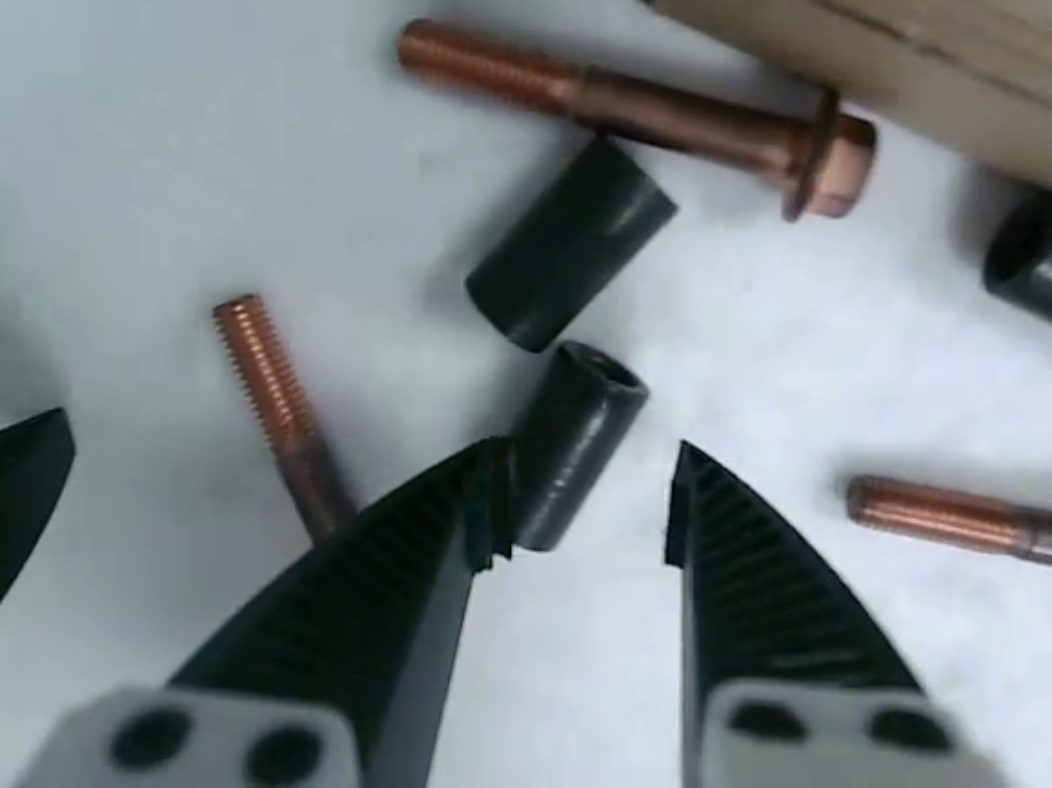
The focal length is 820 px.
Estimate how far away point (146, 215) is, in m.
0.148
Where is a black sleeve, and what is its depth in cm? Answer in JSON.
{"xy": [577, 432], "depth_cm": 13.7}
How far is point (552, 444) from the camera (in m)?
0.138
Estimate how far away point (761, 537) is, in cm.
11.2
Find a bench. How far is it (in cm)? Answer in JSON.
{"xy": [184, 133], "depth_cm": 14.4}
